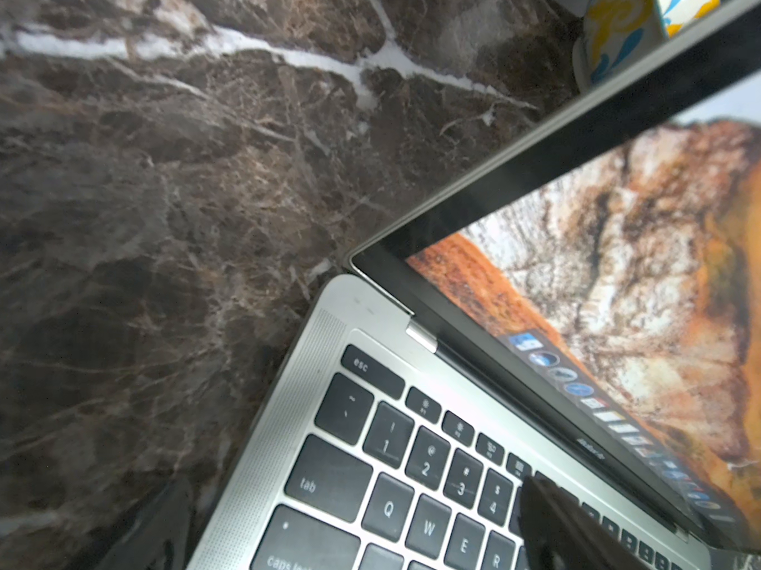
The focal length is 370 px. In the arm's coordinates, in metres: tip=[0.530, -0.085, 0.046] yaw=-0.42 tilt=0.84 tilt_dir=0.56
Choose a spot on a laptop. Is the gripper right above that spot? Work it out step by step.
Laptop: pixel (621, 321)
Going straight down, the gripper lands at: (319, 474)
Gap right in the picture ≈ 0.069 m
Gap up in the picture ≈ 0.042 m
Picture right, in the arm's axes = (cos(yaw), sin(yaw)) = (cos(-0.42), sin(-0.42)) = (0.913, -0.408)
Picture up, in the arm's axes = (-sin(yaw), cos(yaw)) = (0.408, 0.913)
Move = gap right × picture right + gap up × picture up = 0.069 × (0.913, -0.408) + 0.042 × (0.408, 0.913) = (0.080, 0.010) m
Target = tip + move = (0.530, -0.085) + (0.080, 0.010) = (0.610, -0.075) m
Distance to move = √(0.080² + 0.010²) = 0.081 m
Lined up (within 0.02 m)? 0.081 ≥ 0.02, so no
